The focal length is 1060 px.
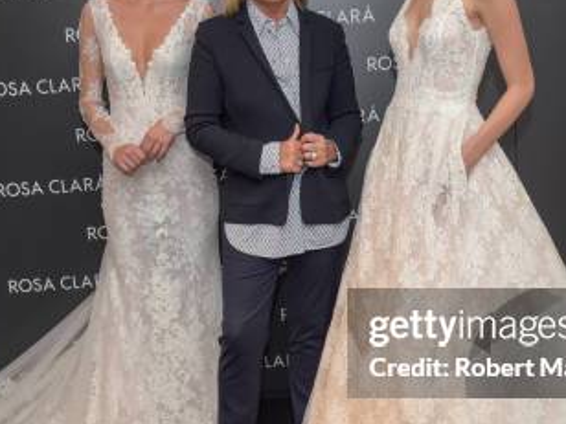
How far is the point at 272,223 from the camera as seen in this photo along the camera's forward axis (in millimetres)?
3067

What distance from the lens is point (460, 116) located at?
113 inches

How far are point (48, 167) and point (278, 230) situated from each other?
4.03 ft

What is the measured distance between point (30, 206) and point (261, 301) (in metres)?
1.25

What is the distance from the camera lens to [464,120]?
2860mm

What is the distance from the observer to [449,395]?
9.18 ft

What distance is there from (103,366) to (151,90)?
0.93 m

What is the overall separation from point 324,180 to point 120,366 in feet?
3.17

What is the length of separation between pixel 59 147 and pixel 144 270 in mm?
748

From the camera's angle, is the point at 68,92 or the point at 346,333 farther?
the point at 68,92

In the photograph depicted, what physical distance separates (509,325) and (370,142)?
121 cm

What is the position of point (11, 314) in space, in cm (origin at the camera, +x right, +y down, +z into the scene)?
(-105, 40, 405)

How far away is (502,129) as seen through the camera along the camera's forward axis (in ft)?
9.23

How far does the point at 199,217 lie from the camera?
3438 mm

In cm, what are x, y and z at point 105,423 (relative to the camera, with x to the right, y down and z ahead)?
(-58, 70, 346)

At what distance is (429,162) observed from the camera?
9.39 feet

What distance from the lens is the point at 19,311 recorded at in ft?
13.3

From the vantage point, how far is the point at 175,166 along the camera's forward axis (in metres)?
3.38

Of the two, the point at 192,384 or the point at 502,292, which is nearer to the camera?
the point at 502,292

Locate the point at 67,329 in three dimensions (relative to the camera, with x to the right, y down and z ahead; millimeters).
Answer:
(-788, 429, 3833)

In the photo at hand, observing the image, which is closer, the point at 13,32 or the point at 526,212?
the point at 526,212
